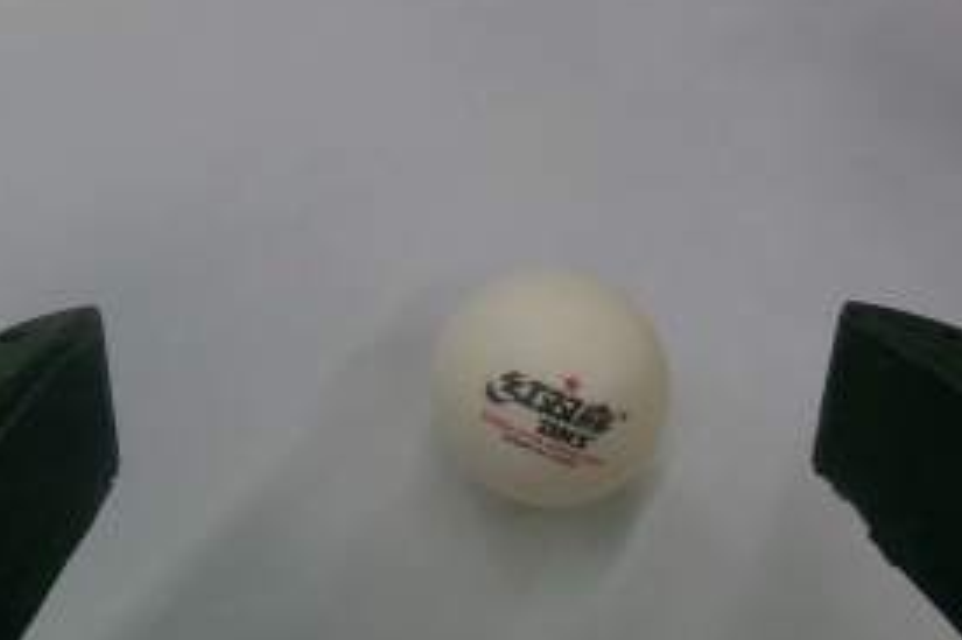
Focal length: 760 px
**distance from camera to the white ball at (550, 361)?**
About 11.2 cm

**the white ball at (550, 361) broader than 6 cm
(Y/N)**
N

